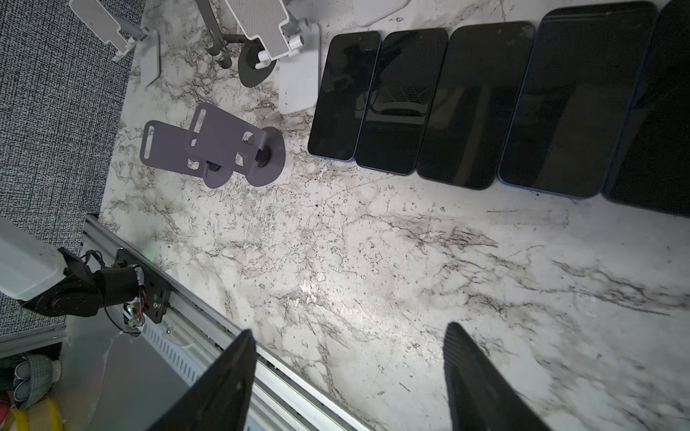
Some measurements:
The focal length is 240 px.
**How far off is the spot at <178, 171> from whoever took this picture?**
34.2 cm

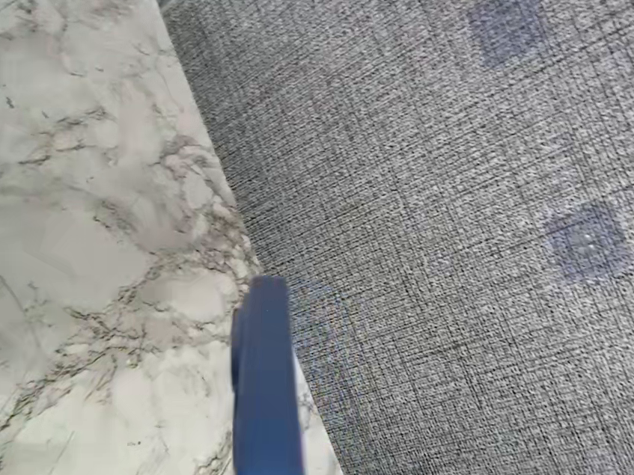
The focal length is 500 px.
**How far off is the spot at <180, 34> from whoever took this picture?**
69.2 cm

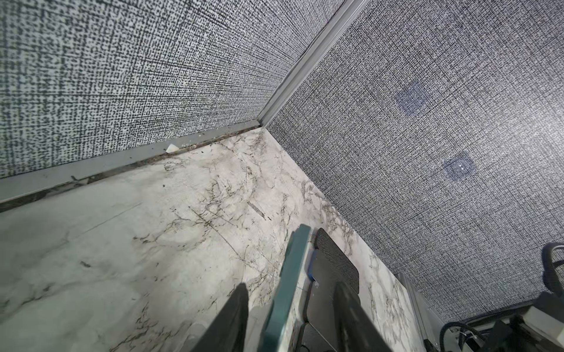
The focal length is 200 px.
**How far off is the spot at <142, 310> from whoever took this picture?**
18.0 cm

